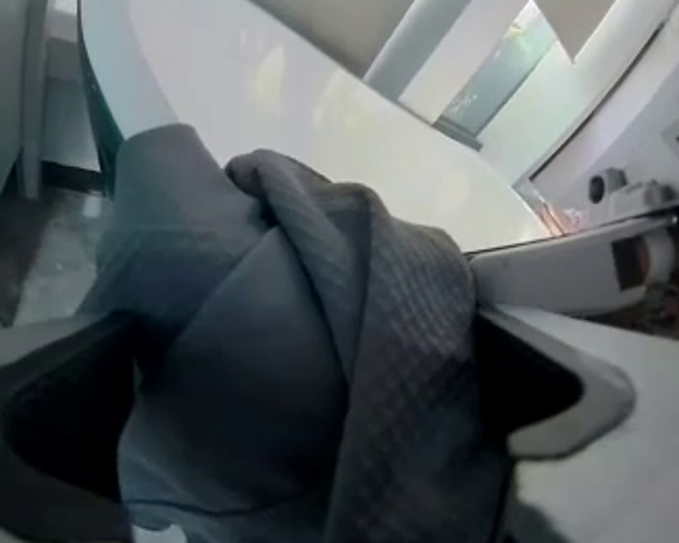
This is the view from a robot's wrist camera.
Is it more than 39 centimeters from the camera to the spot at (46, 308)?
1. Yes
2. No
1.
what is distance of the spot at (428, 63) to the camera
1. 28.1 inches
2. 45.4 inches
1.
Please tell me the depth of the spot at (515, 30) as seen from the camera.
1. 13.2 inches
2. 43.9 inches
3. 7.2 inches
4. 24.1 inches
2.
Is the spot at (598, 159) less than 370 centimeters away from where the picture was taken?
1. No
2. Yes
2.
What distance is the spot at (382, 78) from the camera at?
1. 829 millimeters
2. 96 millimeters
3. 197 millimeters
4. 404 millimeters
1.
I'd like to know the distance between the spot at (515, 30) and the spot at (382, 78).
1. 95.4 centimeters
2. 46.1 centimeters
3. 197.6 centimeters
1.
